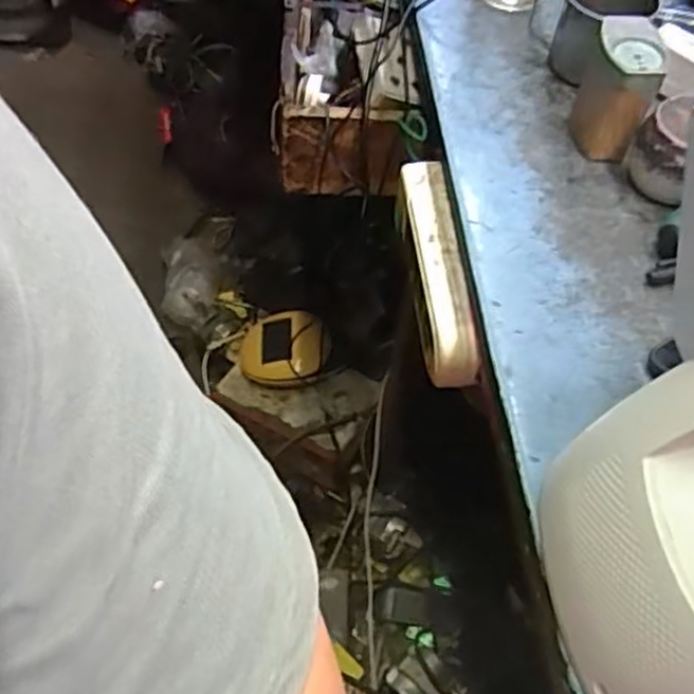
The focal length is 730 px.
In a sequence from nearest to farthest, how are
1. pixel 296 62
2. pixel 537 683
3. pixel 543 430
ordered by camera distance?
pixel 543 430 < pixel 296 62 < pixel 537 683

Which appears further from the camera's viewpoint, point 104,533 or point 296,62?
point 296,62

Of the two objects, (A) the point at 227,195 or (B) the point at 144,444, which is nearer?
(B) the point at 144,444

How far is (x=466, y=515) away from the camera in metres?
1.165

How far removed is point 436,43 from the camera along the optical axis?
607 millimetres

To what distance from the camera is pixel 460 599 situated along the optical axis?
110.0 centimetres

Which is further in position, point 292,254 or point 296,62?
point 292,254

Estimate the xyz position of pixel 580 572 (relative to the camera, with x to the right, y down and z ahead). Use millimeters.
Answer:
(102, 99, 322)

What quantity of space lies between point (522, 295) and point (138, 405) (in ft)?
1.049

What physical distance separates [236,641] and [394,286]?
124.3 cm

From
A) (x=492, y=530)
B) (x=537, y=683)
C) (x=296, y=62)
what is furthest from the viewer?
(x=492, y=530)

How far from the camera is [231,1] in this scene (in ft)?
6.027

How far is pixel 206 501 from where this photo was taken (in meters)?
0.201

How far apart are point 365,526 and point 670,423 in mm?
892

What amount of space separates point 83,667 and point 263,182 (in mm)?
1423

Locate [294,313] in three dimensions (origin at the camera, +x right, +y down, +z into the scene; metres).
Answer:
(-0.090, -0.057, 1.267)

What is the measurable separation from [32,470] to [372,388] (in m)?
1.066

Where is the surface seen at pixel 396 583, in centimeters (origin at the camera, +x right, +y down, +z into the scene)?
(7.5, 36.2, 112.2)

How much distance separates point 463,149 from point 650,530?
12.80 inches

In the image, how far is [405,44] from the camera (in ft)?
2.309

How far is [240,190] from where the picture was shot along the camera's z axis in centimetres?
155.0

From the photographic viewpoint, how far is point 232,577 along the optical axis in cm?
20.9

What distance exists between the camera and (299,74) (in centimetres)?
73.7
